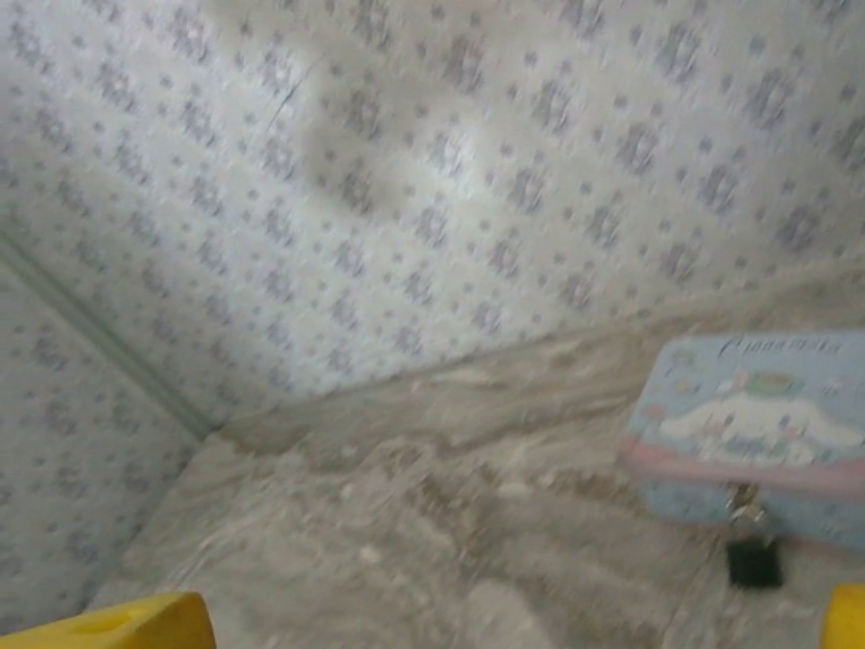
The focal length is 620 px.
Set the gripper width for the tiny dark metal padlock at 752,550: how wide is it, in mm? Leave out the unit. 27
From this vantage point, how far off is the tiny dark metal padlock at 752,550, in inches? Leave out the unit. 15.4
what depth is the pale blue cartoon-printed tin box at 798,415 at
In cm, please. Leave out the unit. 38.7
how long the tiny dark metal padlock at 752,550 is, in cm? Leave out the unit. 6.8
